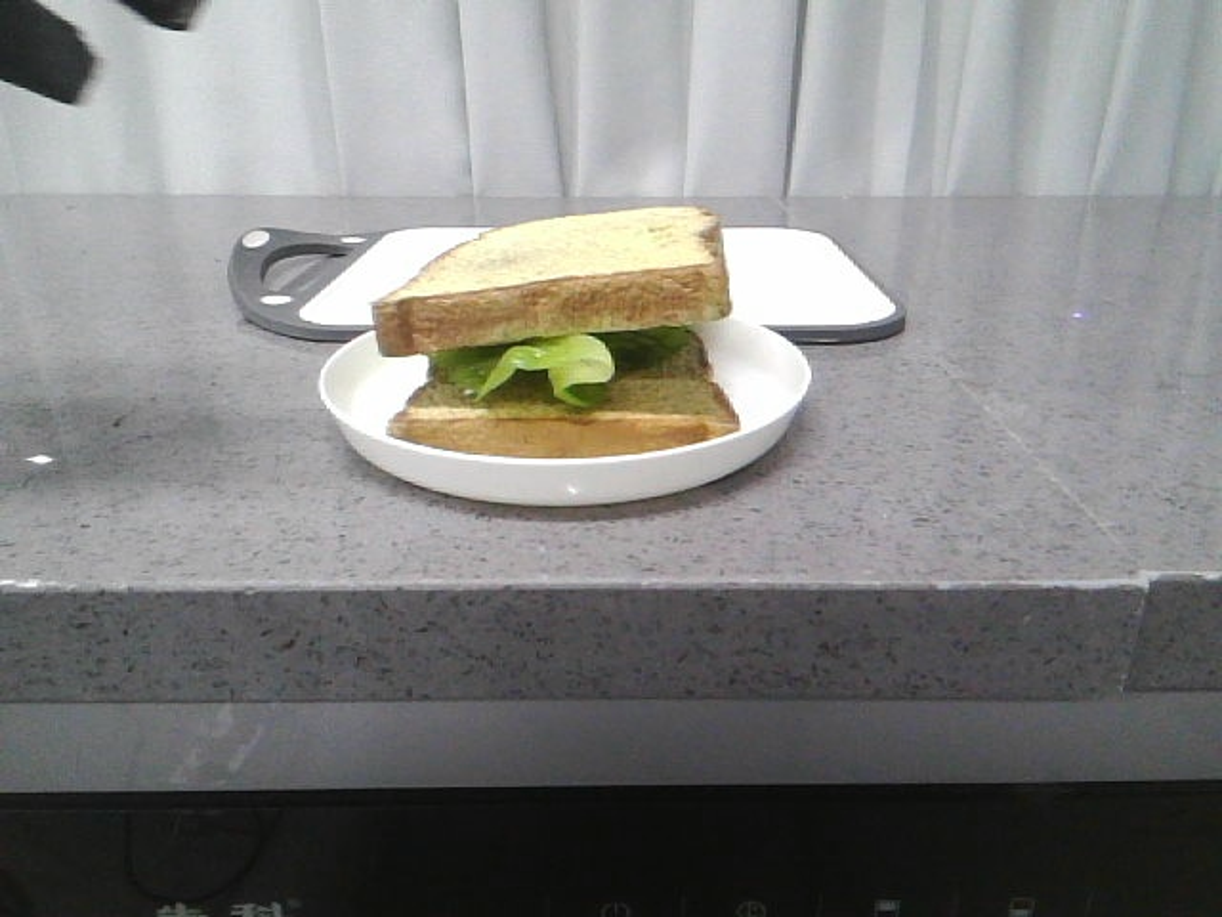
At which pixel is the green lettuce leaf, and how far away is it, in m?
(482, 369), 0.316 m
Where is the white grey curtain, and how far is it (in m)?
(195, 100), 0.830 m
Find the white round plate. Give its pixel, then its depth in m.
(361, 388), 0.371 m
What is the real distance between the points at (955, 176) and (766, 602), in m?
0.70
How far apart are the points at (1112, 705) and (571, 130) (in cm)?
69.4
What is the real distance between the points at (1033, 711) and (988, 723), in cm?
1.5
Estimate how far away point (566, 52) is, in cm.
83.7
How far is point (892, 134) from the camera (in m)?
0.84
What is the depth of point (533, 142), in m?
0.82
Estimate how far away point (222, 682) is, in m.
0.27
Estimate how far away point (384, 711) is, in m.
0.30
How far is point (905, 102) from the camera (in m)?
0.83
